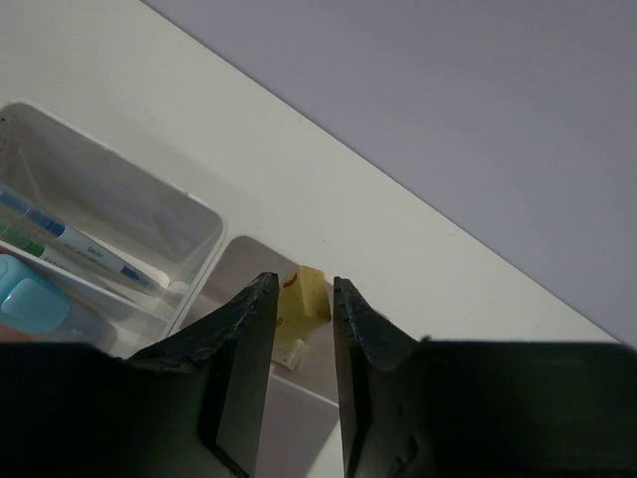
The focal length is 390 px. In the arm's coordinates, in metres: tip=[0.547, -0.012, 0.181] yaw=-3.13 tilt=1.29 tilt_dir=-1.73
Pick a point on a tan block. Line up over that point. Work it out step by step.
Tan block: at (311, 297)
Going straight down, the gripper lands at: (302, 286)
Error right in the picture ≈ 0.003 m
Error up in the picture ≈ -0.004 m
Picture right, in the arm's axes = (cos(yaw), sin(yaw)) = (cos(-3.13), sin(-3.13)) = (-1.000, -0.012)
Picture up, in the arm's axes = (-sin(yaw), cos(yaw)) = (0.012, -1.000)
Move = error right × picture right + error up × picture up = 0.003 × (-1.000, -0.012) + (-0.004) × (0.012, -1.000) = (-0.003, 0.004) m
New position = tip + move = (0.547, -0.012) + (-0.003, 0.004) = (0.544, -0.008) m
Length of the move = √((-0.003)² + 0.004²) = 0.005 m
Lined up to begin with (within 0.02 m)? 0.005 < 0.02, so yes
